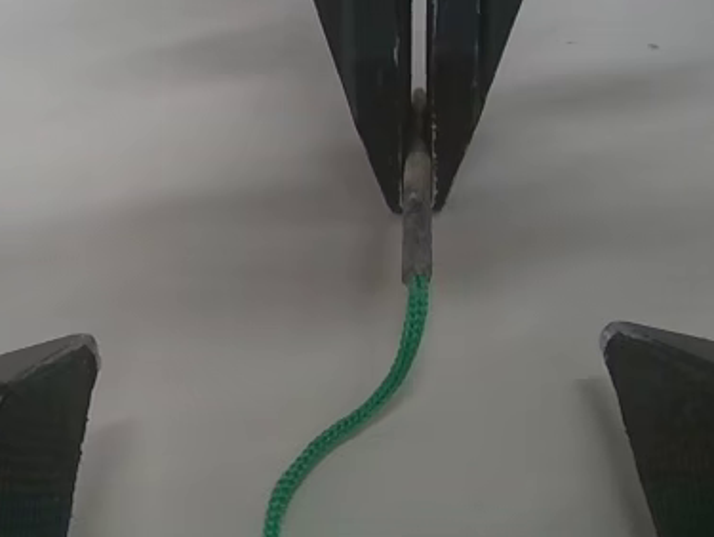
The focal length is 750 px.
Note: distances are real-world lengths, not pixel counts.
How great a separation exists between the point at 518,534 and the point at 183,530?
0.045 meters

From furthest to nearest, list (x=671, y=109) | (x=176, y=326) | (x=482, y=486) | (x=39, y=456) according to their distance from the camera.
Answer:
(x=671, y=109) → (x=176, y=326) → (x=482, y=486) → (x=39, y=456)

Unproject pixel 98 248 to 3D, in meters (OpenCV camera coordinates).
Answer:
(-0.051, -0.004, 0.144)

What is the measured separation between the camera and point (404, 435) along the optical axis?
0.359ft

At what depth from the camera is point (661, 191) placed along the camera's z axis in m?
0.137

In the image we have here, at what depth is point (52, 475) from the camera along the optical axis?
0.276ft

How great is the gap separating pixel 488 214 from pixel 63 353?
7.7 centimetres

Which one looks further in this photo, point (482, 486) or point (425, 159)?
point (425, 159)

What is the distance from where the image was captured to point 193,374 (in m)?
0.120

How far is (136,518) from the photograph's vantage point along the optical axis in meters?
0.104

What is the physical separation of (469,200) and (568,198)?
1.7 centimetres

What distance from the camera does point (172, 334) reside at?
12.6 cm

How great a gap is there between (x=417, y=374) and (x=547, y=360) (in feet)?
0.064

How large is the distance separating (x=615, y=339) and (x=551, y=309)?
0.84 inches

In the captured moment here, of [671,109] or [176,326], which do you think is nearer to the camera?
[176,326]

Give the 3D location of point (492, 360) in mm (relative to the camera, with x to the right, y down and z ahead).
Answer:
(20, 14, 116)

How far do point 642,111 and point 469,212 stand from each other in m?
0.044

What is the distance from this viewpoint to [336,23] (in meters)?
0.126

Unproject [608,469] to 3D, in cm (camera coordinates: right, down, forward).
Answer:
(3.4, 2.7, 10.4)

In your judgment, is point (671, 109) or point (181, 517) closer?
point (181, 517)

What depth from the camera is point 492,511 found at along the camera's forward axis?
101mm

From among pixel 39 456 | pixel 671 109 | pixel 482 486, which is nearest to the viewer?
pixel 39 456

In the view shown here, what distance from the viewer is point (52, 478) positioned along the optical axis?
84 mm
